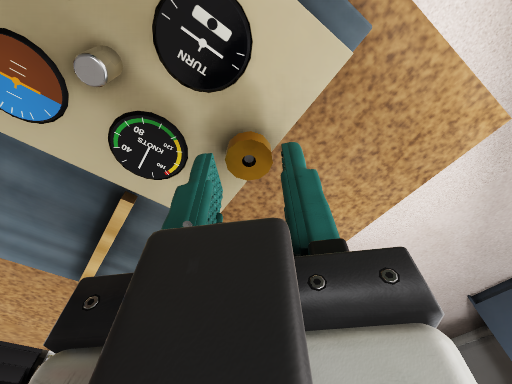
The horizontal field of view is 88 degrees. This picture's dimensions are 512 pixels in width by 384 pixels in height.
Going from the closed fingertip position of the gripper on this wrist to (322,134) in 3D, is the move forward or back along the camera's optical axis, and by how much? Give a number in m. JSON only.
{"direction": "forward", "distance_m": 0.066}

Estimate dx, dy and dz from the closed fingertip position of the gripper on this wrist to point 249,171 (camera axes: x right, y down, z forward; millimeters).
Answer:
(-1, 1, 11)

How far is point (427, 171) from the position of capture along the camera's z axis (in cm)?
24.9

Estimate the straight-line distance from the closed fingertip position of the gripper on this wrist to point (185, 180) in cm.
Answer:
6.0

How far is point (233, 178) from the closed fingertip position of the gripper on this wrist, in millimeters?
37

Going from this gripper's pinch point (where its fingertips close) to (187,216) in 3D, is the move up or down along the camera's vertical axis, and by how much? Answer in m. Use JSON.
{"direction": "down", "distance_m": 0.024}

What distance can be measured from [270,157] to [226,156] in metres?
0.03

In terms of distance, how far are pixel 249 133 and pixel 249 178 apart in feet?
0.10

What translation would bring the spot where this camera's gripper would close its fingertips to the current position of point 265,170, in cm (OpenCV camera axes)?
(1.0, 0.1, 1.1)

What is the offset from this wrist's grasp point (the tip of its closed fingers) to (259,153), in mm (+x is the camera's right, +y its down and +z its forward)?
(6, -9, 3)

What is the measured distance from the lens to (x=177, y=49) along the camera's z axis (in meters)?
0.14

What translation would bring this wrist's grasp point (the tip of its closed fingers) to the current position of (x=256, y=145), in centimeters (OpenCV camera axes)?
(0.4, -1.4, 0.0)

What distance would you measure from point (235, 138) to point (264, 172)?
0.03 meters

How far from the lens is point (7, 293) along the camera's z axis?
0.36 m

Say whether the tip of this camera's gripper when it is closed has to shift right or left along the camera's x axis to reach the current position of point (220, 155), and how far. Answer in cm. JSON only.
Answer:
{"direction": "left", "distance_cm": 2.1}

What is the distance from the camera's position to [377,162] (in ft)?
0.80

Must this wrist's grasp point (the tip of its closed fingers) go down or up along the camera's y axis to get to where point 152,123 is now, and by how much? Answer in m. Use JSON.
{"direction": "up", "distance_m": 0.028}

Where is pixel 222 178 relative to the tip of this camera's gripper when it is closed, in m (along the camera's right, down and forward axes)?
(-0.021, 0.005, 0.034)

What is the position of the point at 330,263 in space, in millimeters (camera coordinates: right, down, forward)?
(20, 19, 71)

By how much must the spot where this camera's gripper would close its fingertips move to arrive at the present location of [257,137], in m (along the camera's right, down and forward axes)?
(0.004, -0.019, 0.002)
